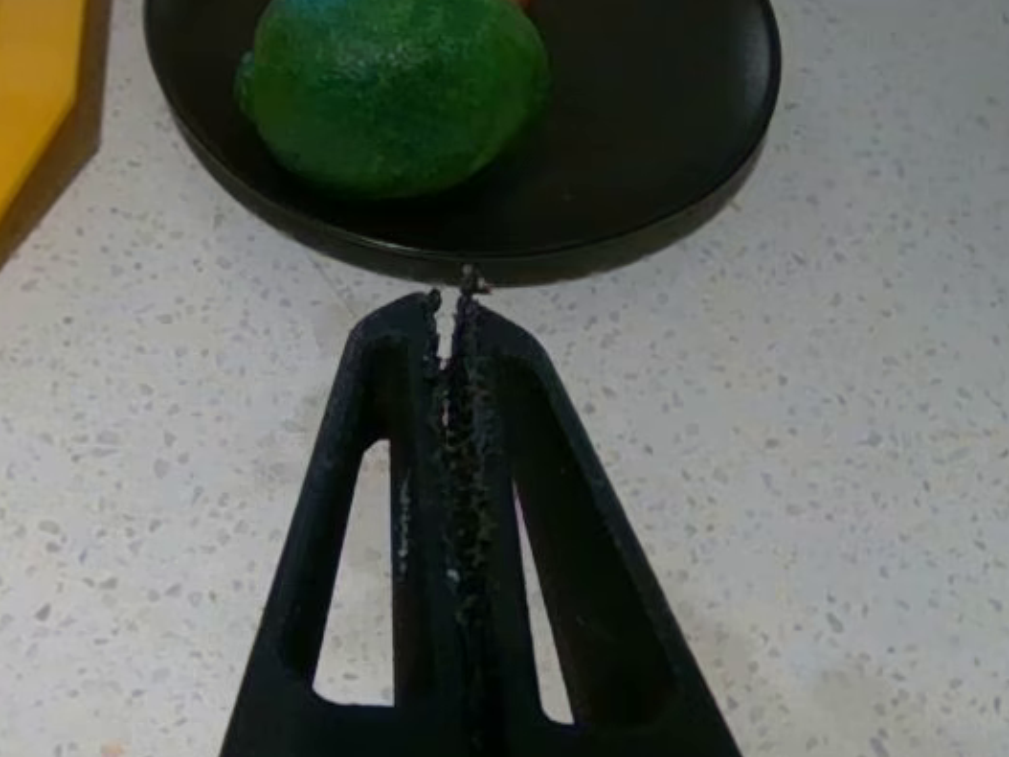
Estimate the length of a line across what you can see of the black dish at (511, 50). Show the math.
True size ≈ 19.9 cm
Edge pixels: (145, 40), (780, 59)
Size in the image = √((780 - 145)² + (59 - 40)²) = 635 px
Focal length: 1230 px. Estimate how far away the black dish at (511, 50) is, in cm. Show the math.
Depth = focal length × true size / size in the image = 1230 × 19.9 / 635 = 38.5 cm
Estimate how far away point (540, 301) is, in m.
0.354
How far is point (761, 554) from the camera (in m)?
0.317
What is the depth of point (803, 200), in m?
0.380
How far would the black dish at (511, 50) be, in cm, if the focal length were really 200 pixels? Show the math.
Depth = focal length × true size / size in the image = 200 × 19.9 / 635 = 6.3 cm
